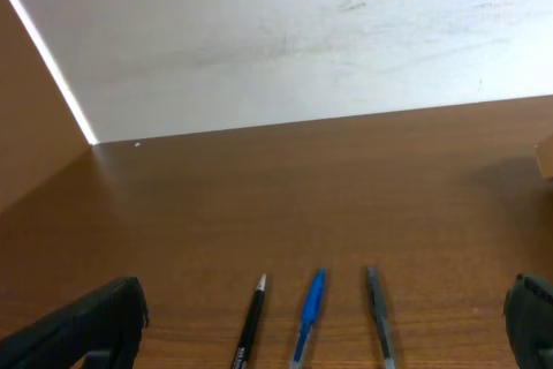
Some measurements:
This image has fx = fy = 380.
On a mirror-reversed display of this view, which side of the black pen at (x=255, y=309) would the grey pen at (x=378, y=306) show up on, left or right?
left
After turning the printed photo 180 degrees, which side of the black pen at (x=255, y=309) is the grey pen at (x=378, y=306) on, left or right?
left
